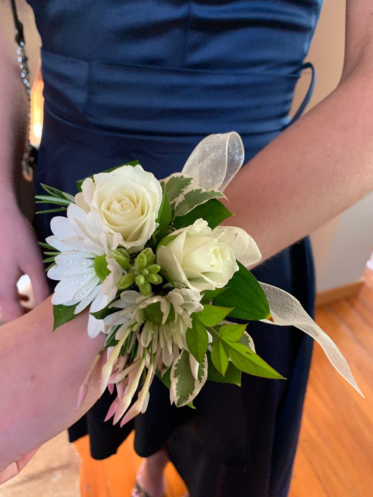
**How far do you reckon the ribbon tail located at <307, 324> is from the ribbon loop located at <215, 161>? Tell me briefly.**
Best guess: 4.3 inches.

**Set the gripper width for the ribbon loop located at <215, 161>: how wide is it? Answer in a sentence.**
I'd say 1.1 inches.

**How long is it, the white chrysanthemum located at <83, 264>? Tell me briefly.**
2.8 inches.

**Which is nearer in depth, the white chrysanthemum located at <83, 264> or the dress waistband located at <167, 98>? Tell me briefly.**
The white chrysanthemum, by the look of it.

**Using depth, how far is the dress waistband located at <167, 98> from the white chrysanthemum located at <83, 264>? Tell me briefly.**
7.6 inches

